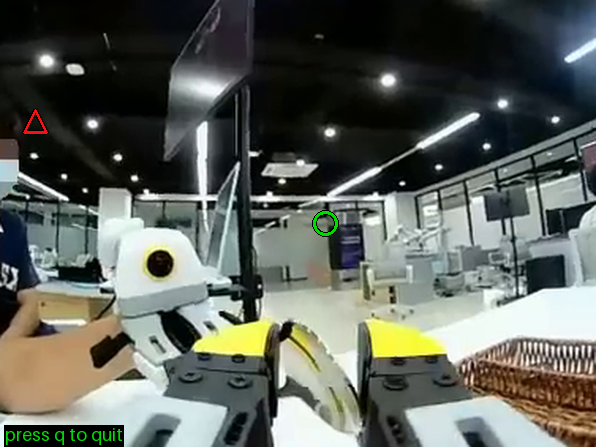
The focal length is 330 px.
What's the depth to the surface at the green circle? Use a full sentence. The scene depth at the surface at the green circle is 5.82 m.
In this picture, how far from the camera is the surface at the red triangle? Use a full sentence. The distance between the lens and the surface at the red triangle is 3.52 m.
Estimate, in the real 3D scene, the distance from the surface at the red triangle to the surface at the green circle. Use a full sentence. In the real scene, the surface at the red triangle and the surface at the green circle are separated by 4.99 m, point to point.
